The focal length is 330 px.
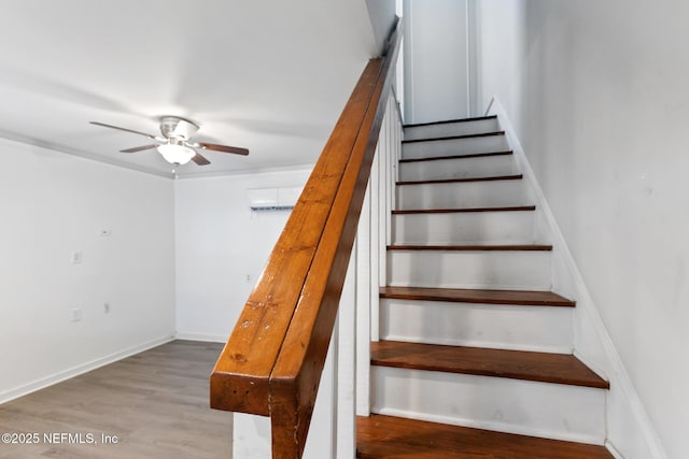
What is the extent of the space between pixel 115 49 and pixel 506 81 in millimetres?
2462

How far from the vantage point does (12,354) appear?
2.71 meters

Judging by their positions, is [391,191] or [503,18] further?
[503,18]

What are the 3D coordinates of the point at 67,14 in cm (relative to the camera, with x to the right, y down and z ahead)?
(-108, -84, 128)

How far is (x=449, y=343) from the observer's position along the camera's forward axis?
1270 millimetres

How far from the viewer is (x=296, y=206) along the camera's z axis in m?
0.59

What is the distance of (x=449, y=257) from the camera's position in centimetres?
152

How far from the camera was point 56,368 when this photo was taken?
9.90 ft

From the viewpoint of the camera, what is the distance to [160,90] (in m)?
1.93

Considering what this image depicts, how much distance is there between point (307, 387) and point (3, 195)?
11.8ft

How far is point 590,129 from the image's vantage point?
115cm

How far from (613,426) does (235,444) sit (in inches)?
40.8

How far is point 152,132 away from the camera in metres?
2.72

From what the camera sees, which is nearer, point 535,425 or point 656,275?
point 656,275

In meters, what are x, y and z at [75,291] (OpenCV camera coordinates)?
(-2.63, 0.61, 3.21)

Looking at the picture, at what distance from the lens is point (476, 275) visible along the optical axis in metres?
1.50

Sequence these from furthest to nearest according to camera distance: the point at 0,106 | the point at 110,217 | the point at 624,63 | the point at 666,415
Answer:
1. the point at 110,217
2. the point at 0,106
3. the point at 624,63
4. the point at 666,415

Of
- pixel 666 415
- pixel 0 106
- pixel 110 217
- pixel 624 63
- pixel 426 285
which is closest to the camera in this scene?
pixel 666 415

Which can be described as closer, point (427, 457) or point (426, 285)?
point (427, 457)

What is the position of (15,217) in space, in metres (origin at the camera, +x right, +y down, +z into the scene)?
(-2.76, -0.10, 2.75)

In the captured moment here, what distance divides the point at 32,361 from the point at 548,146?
420 centimetres

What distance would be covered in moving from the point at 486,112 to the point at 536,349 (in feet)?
8.47

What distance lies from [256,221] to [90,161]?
1791 millimetres
